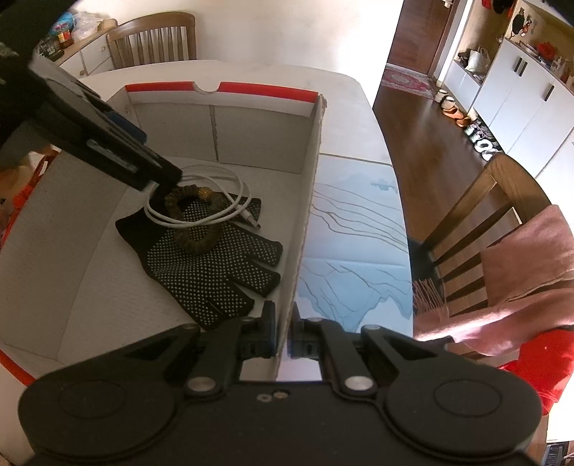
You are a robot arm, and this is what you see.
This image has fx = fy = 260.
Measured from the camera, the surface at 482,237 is 45.9 in away.
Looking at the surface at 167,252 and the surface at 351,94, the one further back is the surface at 351,94.
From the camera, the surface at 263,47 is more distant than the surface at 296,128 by 28.5 in.
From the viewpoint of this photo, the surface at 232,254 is 9.3 in away.
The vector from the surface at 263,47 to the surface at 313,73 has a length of 30.8 in.
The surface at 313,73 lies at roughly 17.4 in from the camera.
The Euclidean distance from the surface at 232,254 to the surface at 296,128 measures 5.4 in.
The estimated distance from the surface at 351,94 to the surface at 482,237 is 49.3 in.
